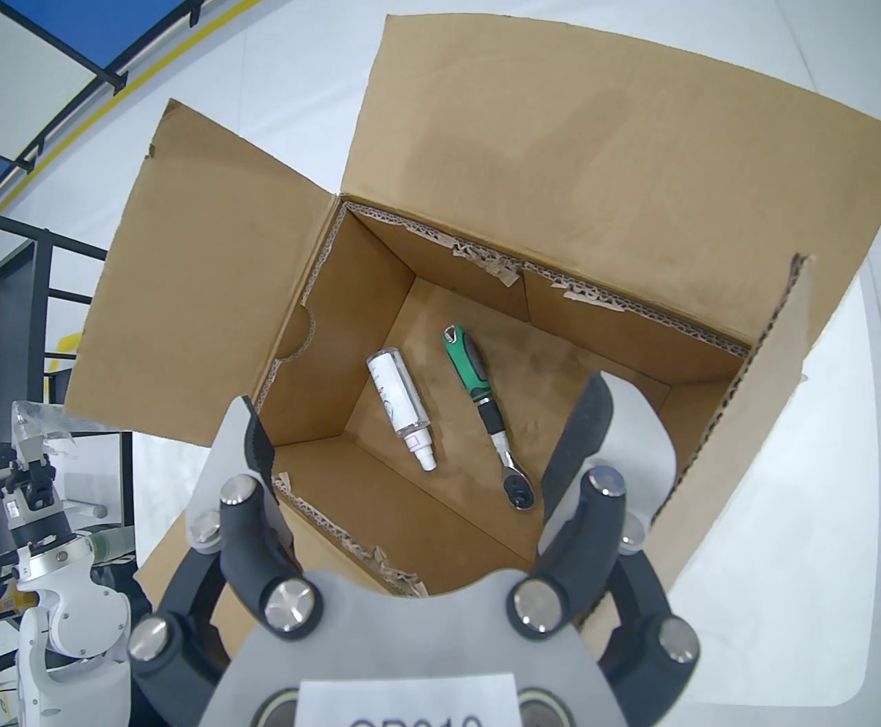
1. How far is the white spray bottle at (398, 407) from where the picture was taken in centimetres? Tell me briefly.
Along the camera's viewing axis, the white spray bottle at (398, 407) is 37.6 centimetres out.
2. How wide is the white spray bottle at (398, 407), so I know how far to open the claw in centimetres? Tell me briefly.
To grasp the white spray bottle at (398, 407), the gripper must open about 4.0 centimetres.
3. how long is the thing, the white spray bottle at (398, 407)
Use centimetres. Tell me briefly.
Measured along its longest side, the white spray bottle at (398, 407) is about 14.5 centimetres.
